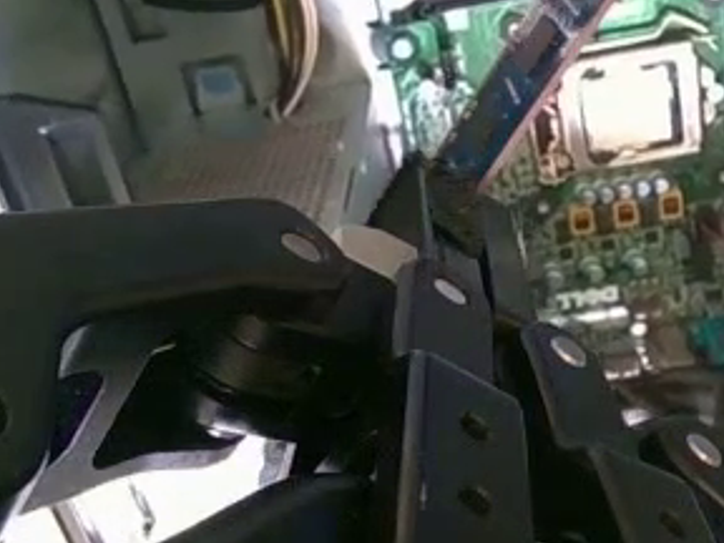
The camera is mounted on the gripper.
Is pixel x=514, y=164 less than 200 mm out from the lens?
=> no
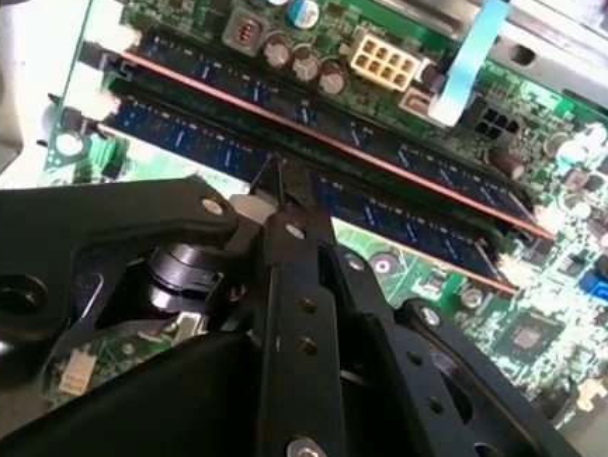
Is pixel x=306, y=308 less than 43 mm out from the lens?
=> no
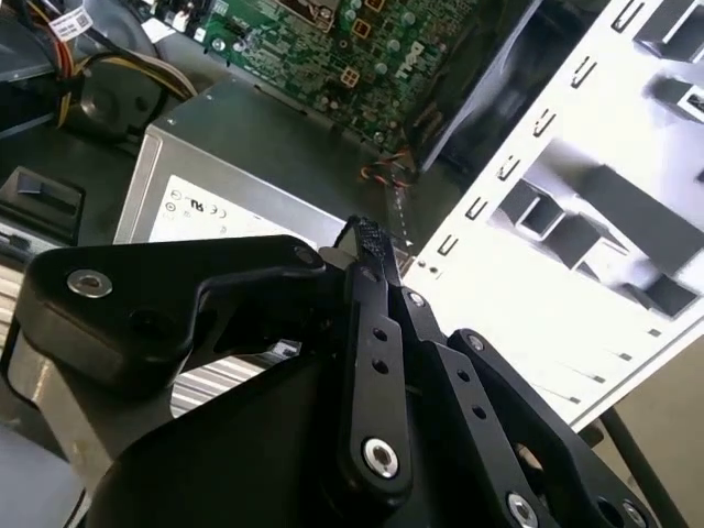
Is pixel x=377, y=120 less than 500 mm out from the lens?
=> yes
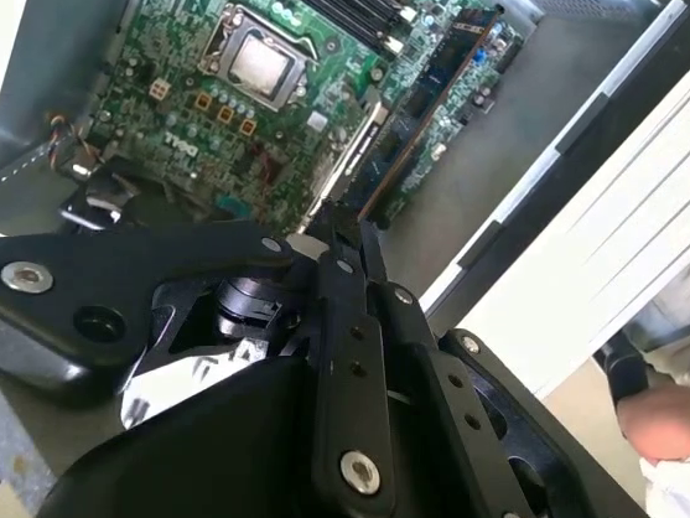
Is pixel x=183, y=213 less than 100 mm out from the lens?
=> no
